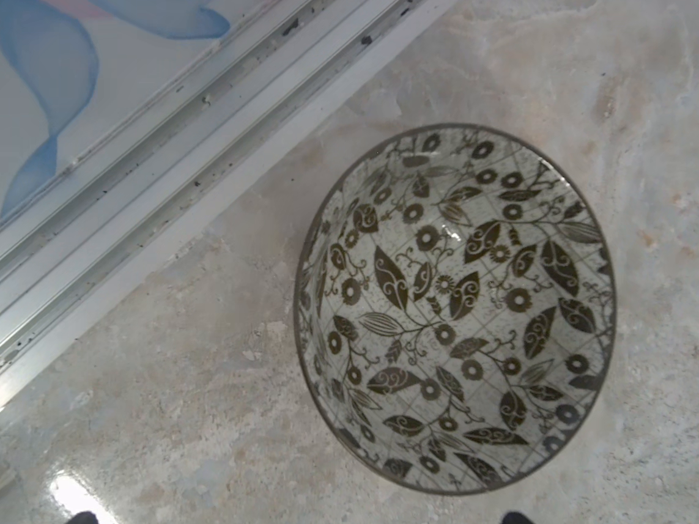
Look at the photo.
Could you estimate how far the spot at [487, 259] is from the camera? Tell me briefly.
About 186 mm.
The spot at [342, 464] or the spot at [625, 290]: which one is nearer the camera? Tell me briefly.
I'd say the spot at [342, 464].
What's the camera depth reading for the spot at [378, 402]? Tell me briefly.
I'd say 168 mm.
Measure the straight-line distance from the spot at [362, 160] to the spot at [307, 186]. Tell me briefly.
They're about 58 mm apart.
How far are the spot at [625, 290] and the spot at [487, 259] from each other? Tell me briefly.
My estimate is 98 mm.
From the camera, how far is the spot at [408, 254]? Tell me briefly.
The camera is 187 mm from the spot at [408, 254].
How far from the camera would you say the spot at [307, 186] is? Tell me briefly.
About 190 mm.
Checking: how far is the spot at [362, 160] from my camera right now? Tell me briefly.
137 mm or so.
